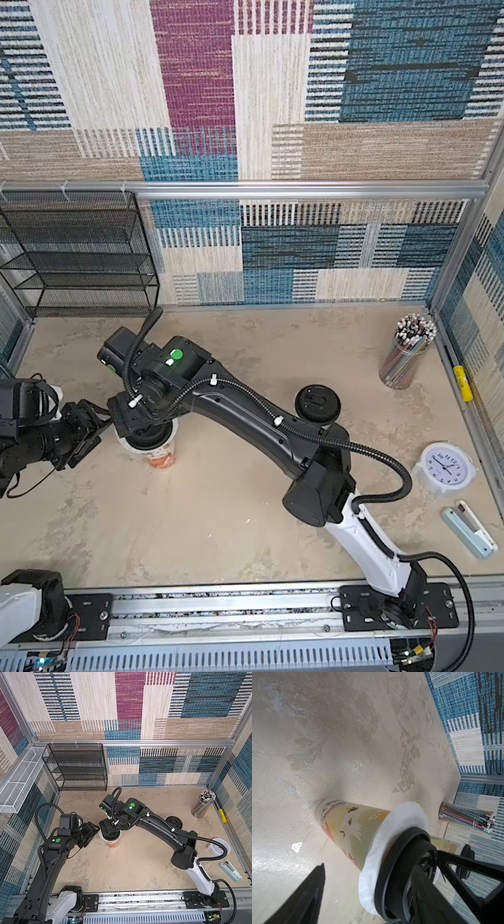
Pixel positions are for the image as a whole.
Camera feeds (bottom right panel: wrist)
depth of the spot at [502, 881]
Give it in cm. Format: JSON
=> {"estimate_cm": 14.6}
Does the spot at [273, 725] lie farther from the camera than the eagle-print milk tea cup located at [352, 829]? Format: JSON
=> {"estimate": true}
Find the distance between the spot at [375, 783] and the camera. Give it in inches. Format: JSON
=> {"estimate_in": 13.4}
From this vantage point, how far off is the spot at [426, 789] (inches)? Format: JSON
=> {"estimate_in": 21.1}
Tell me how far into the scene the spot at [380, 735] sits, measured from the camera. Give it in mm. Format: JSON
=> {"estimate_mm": 329}
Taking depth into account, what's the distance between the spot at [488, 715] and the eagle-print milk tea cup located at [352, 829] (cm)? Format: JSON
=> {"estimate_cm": 61.8}
